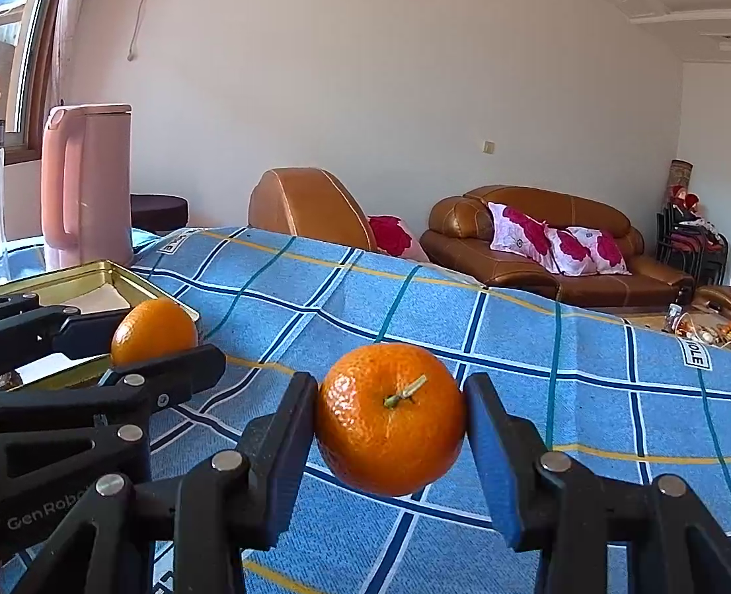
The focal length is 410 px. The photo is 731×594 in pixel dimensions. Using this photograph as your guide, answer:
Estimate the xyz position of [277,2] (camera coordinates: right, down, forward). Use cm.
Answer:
(-57.4, -181.3, 199.1)

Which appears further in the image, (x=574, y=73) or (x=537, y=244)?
(x=574, y=73)

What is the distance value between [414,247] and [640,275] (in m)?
1.909

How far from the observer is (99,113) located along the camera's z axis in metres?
0.372

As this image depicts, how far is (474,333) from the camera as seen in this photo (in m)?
0.349

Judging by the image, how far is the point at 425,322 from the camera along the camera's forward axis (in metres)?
0.366

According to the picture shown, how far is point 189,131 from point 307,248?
2.210 metres

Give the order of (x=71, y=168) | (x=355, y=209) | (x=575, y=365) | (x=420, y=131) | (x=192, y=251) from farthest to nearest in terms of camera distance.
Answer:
(x=420, y=131) → (x=355, y=209) → (x=192, y=251) → (x=71, y=168) → (x=575, y=365)

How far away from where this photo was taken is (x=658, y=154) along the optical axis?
3.178m

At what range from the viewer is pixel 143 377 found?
0.386 ft

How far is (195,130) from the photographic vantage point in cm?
218.6

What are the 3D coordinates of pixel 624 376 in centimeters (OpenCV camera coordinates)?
(22.5, 7.3, 29.8)

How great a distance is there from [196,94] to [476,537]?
2591 millimetres

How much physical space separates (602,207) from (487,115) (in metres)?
1.248

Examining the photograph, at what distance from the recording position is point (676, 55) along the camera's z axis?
2823mm

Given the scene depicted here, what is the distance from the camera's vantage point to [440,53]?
2379mm

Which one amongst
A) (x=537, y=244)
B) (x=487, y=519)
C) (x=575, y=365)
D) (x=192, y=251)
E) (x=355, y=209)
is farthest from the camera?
(x=537, y=244)

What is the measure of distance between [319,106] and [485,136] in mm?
1212

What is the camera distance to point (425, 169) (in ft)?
8.739

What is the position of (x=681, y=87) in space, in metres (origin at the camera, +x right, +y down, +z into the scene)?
(3.436, -2.267, 2.984)

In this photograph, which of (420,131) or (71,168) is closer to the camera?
(71,168)

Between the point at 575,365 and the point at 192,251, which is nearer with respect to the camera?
the point at 575,365

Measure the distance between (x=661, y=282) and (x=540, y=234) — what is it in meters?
1.229
